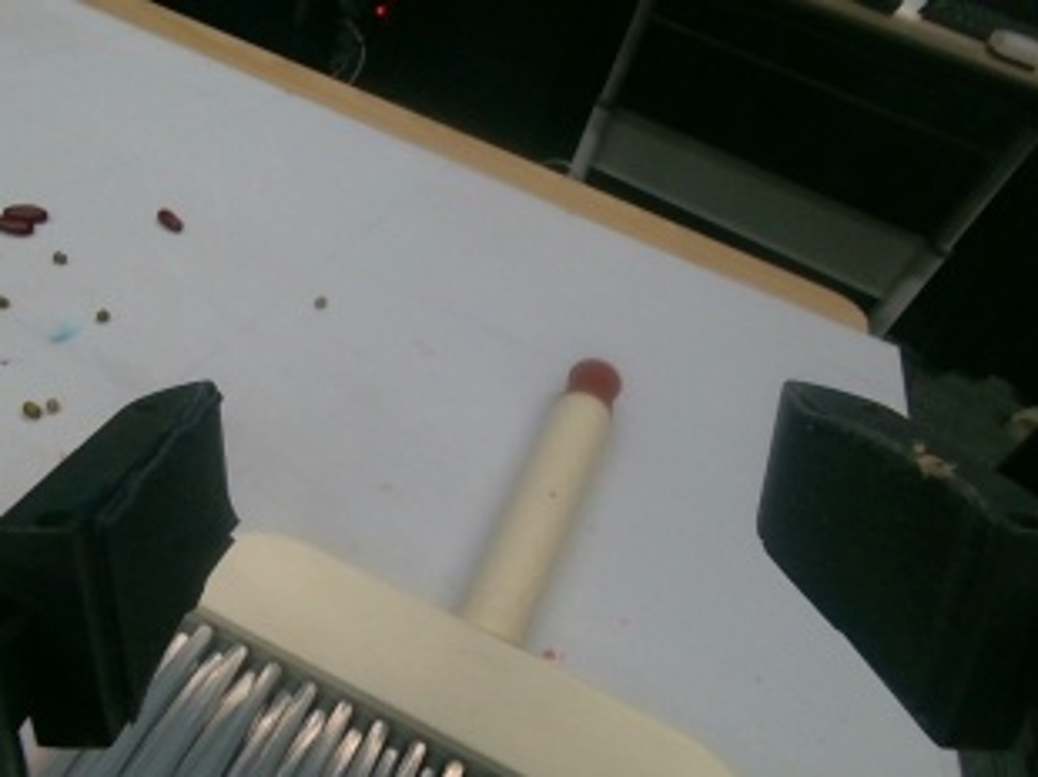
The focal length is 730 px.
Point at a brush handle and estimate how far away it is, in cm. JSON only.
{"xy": [524, 544], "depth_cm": 23.0}
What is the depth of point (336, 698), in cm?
18.1
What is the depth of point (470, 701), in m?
0.181
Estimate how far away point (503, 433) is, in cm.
28.3
